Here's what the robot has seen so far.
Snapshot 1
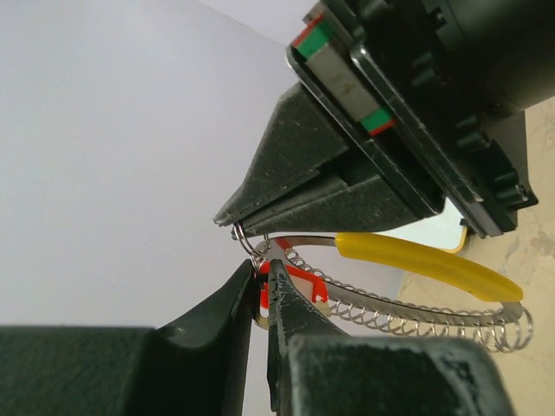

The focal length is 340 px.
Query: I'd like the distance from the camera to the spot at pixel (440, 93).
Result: 7.6 cm
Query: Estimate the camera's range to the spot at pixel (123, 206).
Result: 60.5 cm
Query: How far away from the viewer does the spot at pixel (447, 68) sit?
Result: 7.6 cm
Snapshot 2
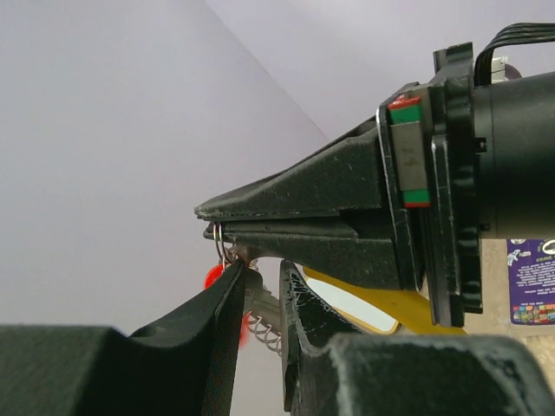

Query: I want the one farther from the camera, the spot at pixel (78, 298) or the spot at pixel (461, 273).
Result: the spot at pixel (78, 298)
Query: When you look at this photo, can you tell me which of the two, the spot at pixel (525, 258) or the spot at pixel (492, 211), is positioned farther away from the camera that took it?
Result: the spot at pixel (525, 258)
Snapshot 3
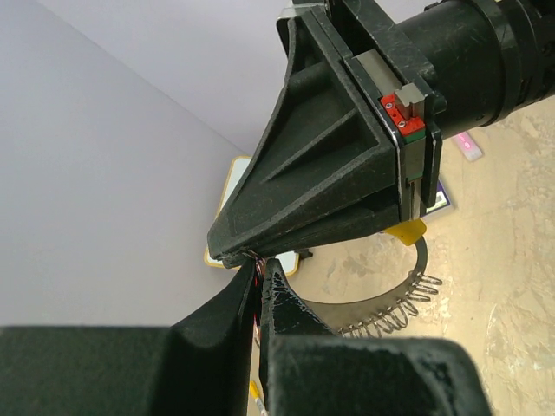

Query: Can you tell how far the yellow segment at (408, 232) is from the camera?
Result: 16.5 cm
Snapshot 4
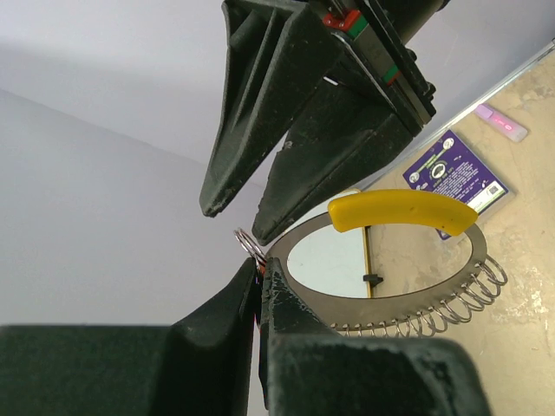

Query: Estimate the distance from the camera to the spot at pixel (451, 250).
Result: 59.1 cm
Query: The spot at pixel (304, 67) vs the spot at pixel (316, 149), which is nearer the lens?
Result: the spot at pixel (304, 67)
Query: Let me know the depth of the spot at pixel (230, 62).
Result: 14.9 cm
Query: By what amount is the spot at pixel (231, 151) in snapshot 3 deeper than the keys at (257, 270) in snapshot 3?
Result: 78.7 cm
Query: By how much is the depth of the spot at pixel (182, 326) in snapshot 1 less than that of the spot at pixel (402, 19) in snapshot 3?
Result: 47.9 cm
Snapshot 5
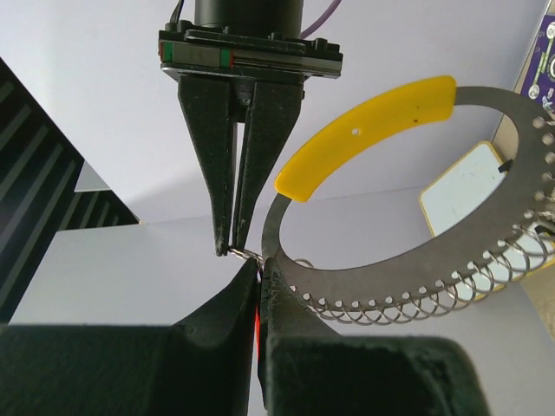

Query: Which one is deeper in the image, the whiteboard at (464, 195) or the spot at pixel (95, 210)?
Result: the spot at pixel (95, 210)
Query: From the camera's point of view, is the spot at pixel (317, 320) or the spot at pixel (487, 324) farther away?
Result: the spot at pixel (487, 324)
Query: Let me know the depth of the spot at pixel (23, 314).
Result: 86.4 cm
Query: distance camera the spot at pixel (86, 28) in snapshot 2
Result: 61.0 cm
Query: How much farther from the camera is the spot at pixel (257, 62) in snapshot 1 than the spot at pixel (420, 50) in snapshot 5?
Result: 9.7 cm
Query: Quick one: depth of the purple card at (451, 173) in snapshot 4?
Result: 61.7 cm
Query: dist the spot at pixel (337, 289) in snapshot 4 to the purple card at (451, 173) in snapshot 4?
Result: 32.9 cm
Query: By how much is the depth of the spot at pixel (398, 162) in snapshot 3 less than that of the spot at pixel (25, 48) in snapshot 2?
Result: 44.2 cm
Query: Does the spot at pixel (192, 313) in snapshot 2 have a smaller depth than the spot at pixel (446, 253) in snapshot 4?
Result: yes
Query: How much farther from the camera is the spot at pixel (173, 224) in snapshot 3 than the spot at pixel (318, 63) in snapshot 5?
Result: 59.2 cm
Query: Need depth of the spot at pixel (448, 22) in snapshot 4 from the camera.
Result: 57.2 cm
